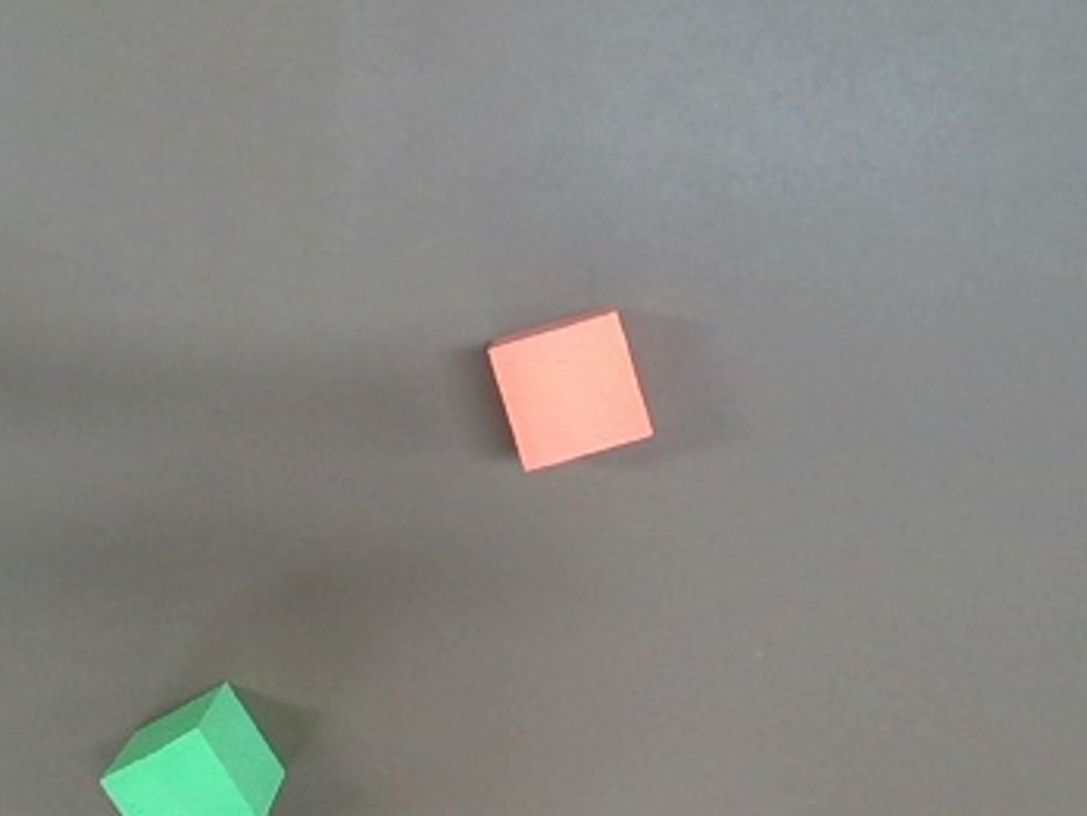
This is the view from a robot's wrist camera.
In image coordinates, is the green cube at (198, 780) located right or left of the orange cube at (563, 373)?
Options: left | right

left

Estimate the width of the orange cube at (563, 373): is it above 0.029 meters?
Options: Yes | No

Yes

Up or down in the image: which way must the orange cube at (563, 373) move to reach the green cube at (198, 780)?
Options: up | down

down

